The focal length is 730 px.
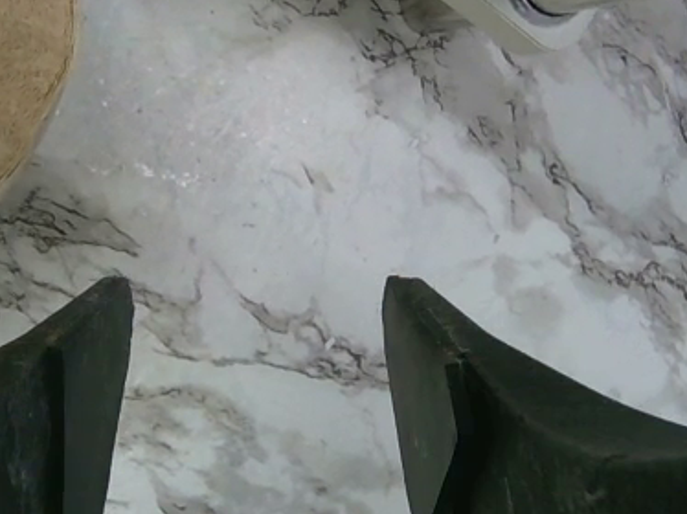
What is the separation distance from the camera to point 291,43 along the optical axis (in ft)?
0.795

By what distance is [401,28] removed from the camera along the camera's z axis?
0.258 meters

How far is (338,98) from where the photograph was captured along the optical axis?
253mm

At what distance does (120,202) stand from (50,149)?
28 millimetres

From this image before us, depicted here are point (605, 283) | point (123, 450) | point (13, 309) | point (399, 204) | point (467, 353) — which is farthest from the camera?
point (605, 283)

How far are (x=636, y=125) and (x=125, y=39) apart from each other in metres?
0.212

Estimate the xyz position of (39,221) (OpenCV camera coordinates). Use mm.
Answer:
(-96, -11, 221)

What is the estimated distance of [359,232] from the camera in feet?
0.874

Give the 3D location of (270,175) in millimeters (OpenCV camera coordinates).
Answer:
(-25, -28, 248)

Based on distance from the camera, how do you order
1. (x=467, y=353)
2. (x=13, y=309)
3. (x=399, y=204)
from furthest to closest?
(x=399, y=204) > (x=13, y=309) > (x=467, y=353)

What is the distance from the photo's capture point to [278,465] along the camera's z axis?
27.2 cm

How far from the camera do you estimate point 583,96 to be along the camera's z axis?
29.5 centimetres

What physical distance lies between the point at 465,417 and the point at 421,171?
19.0 cm

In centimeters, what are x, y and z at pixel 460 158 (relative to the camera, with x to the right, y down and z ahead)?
(4.4, -3.8, 27.7)

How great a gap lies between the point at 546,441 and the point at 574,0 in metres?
0.152

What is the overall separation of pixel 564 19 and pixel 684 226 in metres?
0.162

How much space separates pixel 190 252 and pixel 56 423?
0.148 m

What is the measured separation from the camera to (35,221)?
22.0 centimetres

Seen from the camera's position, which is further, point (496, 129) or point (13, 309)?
point (496, 129)

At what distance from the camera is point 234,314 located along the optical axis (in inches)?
9.96

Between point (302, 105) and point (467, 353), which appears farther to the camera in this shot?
point (302, 105)

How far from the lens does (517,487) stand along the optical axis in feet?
0.236

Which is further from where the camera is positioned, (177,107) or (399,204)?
(399,204)
